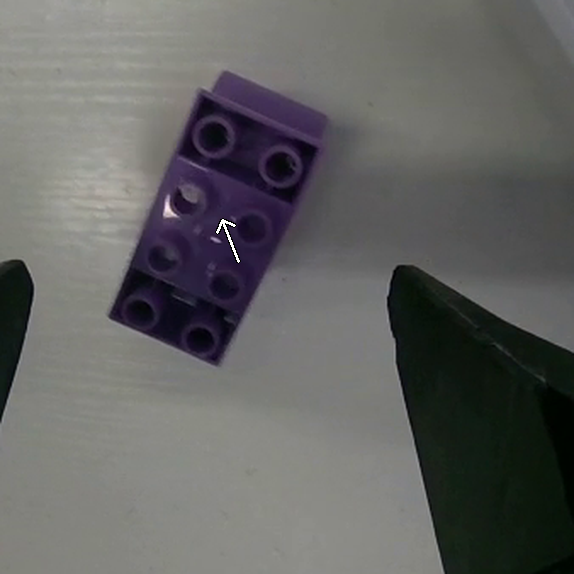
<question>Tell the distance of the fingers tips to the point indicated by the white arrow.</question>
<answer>15 mm</answer>
